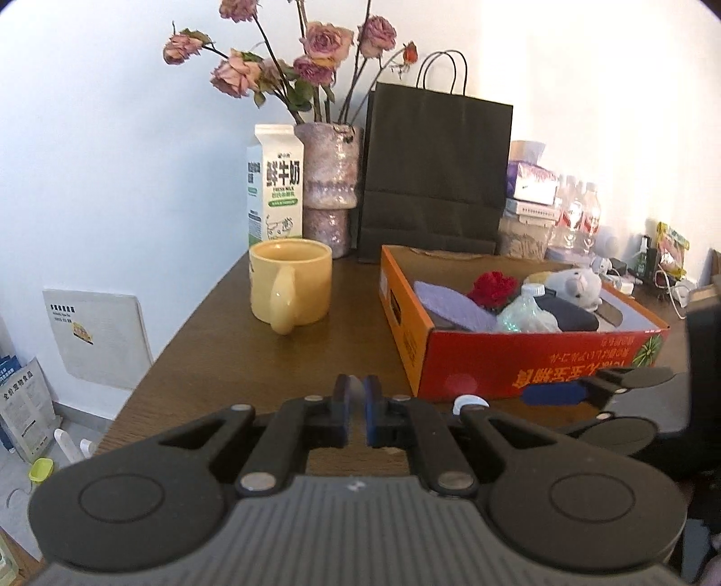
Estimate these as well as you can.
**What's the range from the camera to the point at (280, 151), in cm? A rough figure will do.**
48 cm

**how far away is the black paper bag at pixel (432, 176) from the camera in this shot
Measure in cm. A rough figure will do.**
55 cm

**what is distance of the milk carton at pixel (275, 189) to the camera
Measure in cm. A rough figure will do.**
49 cm

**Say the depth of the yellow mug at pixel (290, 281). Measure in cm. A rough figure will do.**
32 cm

